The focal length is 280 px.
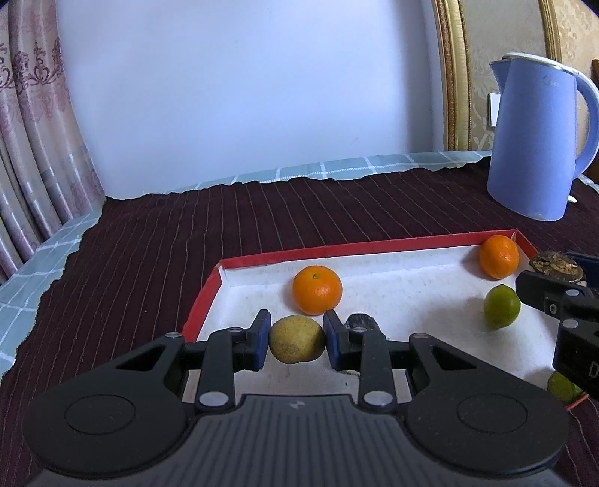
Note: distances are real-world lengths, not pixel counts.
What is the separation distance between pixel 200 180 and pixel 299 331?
835mm

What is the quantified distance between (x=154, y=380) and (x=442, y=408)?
0.243 ft

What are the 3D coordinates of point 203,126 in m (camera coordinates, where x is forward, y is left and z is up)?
(0.745, 0.279, 0.364)

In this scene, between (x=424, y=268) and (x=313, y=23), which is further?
(x=313, y=23)

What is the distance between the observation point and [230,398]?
61 millimetres

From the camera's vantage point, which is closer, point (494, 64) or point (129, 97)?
point (494, 64)

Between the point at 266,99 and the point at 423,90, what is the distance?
1.409ft

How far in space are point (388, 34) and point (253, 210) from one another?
23.13 inches

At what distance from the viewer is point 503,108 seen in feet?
0.898

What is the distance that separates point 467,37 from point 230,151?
0.730 m

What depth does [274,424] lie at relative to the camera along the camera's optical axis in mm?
53

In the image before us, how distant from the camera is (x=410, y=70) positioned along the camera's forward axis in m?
0.580

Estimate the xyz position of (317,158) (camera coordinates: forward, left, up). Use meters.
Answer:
(0.774, -0.058, 0.261)

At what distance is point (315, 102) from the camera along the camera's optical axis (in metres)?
0.678

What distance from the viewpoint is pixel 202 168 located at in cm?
82.4

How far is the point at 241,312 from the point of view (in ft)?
0.805

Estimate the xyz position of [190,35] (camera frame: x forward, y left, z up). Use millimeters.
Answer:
(572, 298, 597)

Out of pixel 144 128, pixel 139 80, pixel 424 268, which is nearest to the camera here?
pixel 424 268

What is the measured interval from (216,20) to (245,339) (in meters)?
0.812

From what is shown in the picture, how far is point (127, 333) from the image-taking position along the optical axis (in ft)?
0.790

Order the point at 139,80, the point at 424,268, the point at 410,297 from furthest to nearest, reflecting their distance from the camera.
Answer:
the point at 139,80
the point at 424,268
the point at 410,297

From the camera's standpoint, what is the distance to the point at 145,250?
1.217ft

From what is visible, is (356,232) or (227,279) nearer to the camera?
(227,279)
